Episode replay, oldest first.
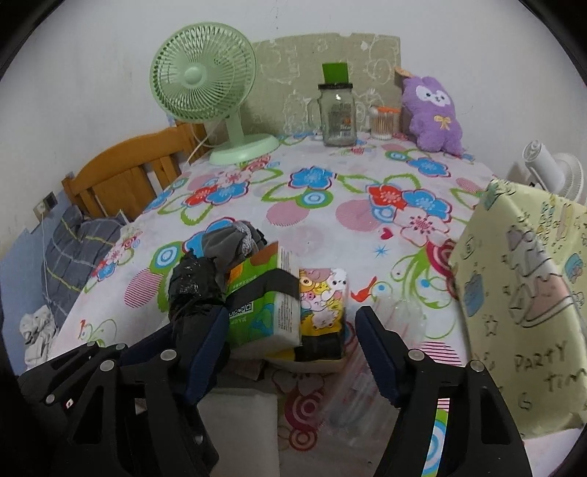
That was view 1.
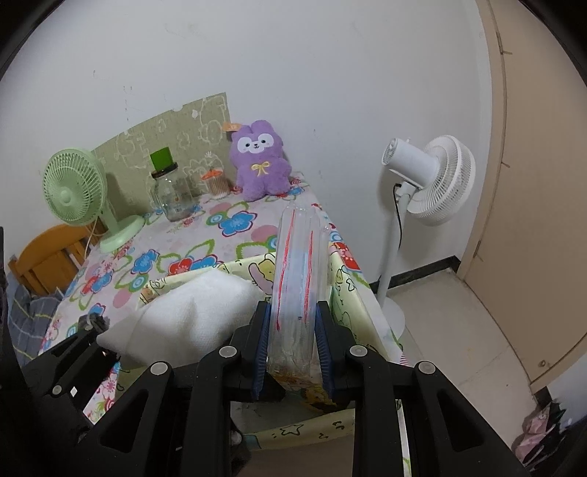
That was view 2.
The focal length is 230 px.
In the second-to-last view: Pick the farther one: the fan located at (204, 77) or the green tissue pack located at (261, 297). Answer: Comparing how far the fan located at (204, 77) and the green tissue pack located at (261, 297) are from the camera, the farther is the fan.
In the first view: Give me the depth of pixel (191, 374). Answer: The camera sees pixel (191, 374) at a depth of 7 centimeters.
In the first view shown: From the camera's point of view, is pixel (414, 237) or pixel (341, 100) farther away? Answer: Comparing pixel (341, 100) with pixel (414, 237), the object at greater depth is pixel (341, 100).
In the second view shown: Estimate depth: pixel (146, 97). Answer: Along the camera's viewing axis, pixel (146, 97) is 42 centimeters out.
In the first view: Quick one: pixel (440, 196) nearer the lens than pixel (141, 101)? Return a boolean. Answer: True
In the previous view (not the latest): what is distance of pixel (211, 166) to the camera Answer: Pixel (211, 166) lies at roughly 46 centimeters from the camera.
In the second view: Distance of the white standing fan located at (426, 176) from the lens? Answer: The depth of the white standing fan located at (426, 176) is 52 centimeters.
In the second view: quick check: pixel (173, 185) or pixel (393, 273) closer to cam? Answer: Measured from the camera, the closer of pixel (173, 185) and pixel (393, 273) is pixel (173, 185).
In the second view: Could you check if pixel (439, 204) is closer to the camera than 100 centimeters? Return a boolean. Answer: True
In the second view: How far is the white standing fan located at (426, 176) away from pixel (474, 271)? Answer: The straight-line distance between the white standing fan located at (426, 176) and pixel (474, 271) is 82 centimeters.
